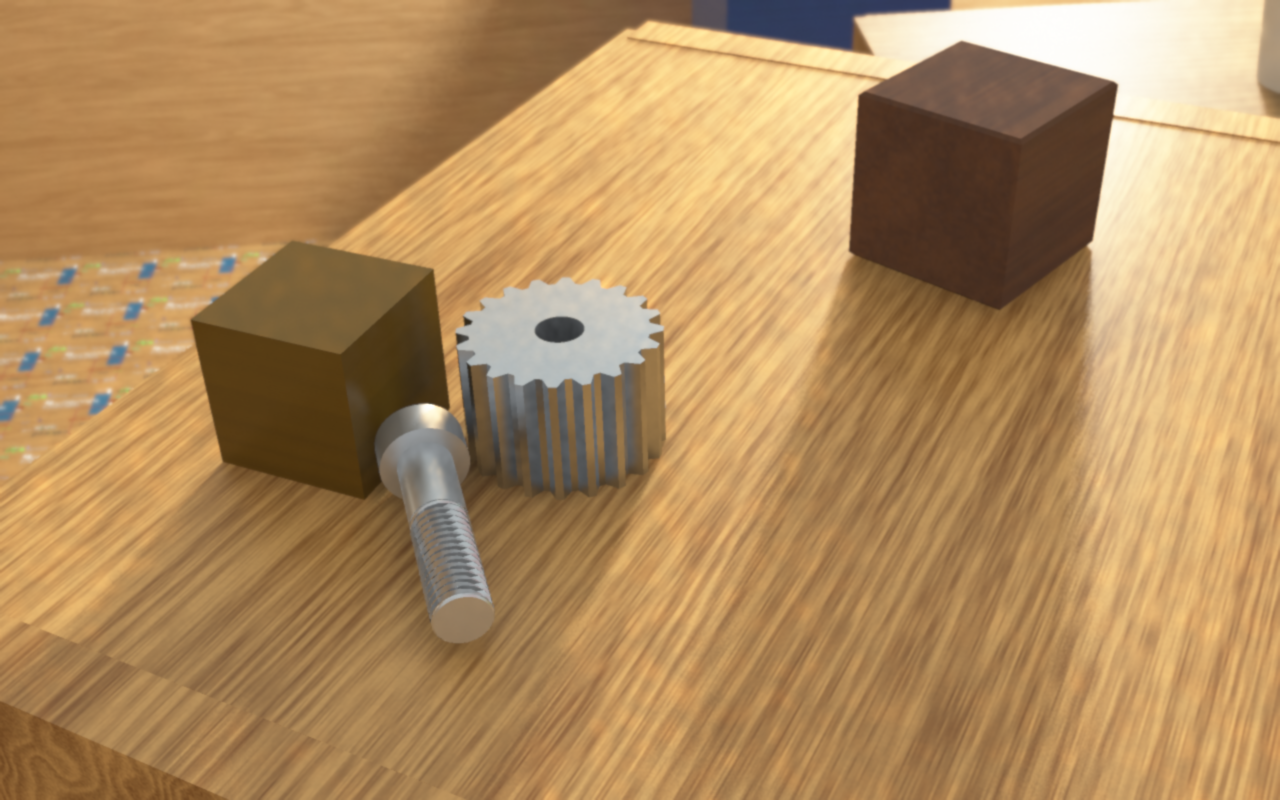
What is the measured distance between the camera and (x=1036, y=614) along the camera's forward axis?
23.2 centimetres

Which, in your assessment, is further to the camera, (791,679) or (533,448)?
(533,448)

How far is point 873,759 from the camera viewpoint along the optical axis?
0.686ft

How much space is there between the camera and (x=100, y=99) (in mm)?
2855

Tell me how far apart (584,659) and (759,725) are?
0.096 feet

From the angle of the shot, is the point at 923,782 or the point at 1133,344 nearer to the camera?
the point at 923,782

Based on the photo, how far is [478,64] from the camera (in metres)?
2.890

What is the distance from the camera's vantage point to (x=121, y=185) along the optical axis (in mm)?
2957

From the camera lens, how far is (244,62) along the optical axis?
2842mm

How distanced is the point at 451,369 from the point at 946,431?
0.096 meters

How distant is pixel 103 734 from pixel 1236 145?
0.966 feet

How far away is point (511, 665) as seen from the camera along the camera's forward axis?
22.6cm

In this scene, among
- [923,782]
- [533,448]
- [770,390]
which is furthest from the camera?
[770,390]

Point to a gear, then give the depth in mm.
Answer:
(563, 387), 248 mm

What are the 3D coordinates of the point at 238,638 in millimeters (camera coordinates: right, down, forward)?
(-63, 37, 233)

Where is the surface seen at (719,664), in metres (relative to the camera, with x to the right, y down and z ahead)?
(0.012, 0.040, 0.225)

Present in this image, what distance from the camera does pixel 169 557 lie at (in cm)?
24.9

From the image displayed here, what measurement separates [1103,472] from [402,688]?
127mm
